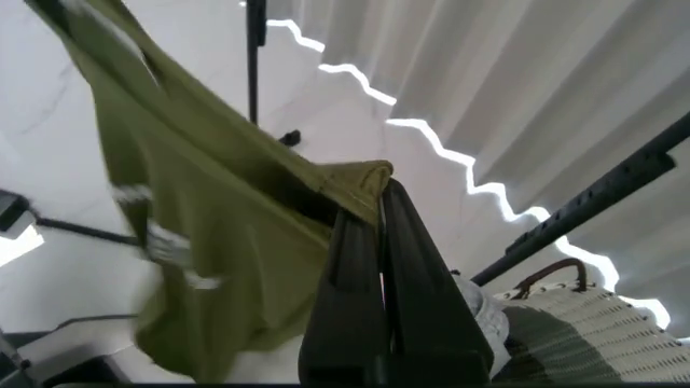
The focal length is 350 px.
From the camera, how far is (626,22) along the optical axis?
0.830m

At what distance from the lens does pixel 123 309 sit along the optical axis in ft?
2.808

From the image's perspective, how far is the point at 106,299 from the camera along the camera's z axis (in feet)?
2.830

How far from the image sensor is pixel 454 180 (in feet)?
4.423

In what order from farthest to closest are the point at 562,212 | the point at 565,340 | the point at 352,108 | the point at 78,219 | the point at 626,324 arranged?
the point at 352,108 → the point at 78,219 → the point at 565,340 → the point at 626,324 → the point at 562,212

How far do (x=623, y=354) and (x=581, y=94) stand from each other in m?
0.676

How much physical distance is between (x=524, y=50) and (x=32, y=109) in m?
1.553

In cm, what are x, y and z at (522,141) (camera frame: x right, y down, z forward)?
(59.5, -17.3, 114.5)

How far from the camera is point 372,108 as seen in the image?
147.5 cm

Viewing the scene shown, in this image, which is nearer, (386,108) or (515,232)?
(515,232)

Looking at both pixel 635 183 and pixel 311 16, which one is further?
pixel 311 16

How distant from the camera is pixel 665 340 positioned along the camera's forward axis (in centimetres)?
63.5

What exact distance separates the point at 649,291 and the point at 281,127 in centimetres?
137.4

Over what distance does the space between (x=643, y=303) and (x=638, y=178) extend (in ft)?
3.451

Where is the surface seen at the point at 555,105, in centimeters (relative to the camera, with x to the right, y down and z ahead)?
(63.4, -26.4, 102.4)

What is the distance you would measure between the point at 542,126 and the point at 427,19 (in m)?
0.520

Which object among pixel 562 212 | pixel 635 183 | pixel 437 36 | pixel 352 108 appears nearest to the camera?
pixel 635 183

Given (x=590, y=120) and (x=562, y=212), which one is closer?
(x=562, y=212)

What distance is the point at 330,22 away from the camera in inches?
55.51

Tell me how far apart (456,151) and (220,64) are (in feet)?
3.374

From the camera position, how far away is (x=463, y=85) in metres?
1.218

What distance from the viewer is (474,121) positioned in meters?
1.254

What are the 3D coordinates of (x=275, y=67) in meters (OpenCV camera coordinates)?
(-0.289, -0.545, 1.493)
